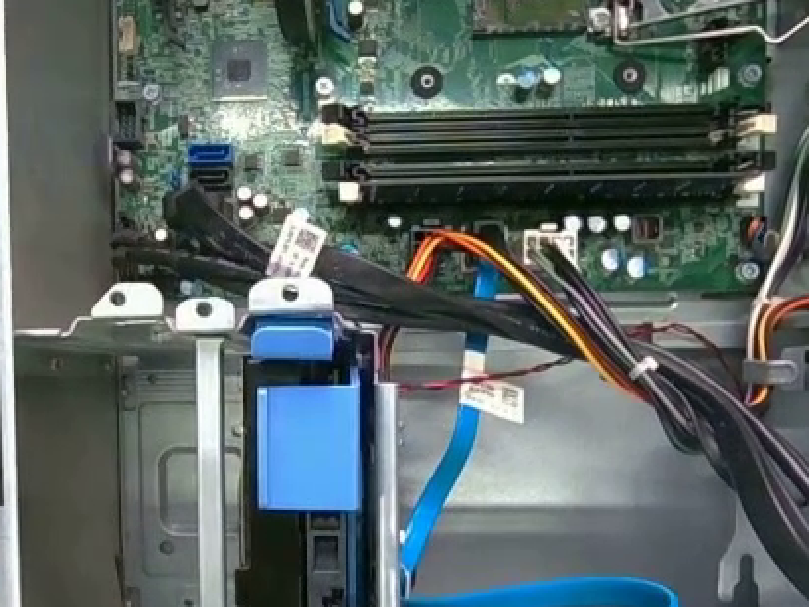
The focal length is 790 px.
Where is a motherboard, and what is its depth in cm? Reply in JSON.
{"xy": [398, 86], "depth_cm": 29.7}
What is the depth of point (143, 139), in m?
0.300
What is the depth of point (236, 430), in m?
0.323
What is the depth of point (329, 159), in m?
0.298
